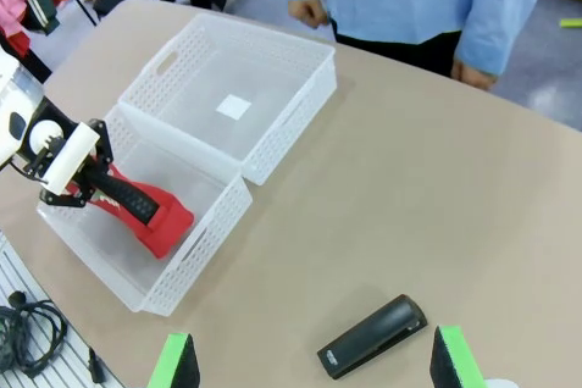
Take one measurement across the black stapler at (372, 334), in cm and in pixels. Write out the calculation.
Actual size ≈ 11.5 cm
Edge pixels: (323, 365), (419, 306)
Size in the image = sqrt((419 - 323)^2 + (365 - 306)^2) = 113 px
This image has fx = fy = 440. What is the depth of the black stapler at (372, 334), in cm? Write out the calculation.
Depth = focal length * actual size / size in the image = 440 * 11.5 / 113 = 44.8 cm
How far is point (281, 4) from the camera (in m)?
2.247
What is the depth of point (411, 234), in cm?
51.4
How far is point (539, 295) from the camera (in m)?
0.442
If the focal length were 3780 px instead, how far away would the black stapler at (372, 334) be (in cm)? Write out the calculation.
Depth = focal length * actual size / size in the image = 3780 * 11.5 / 113 = 384.7 cm
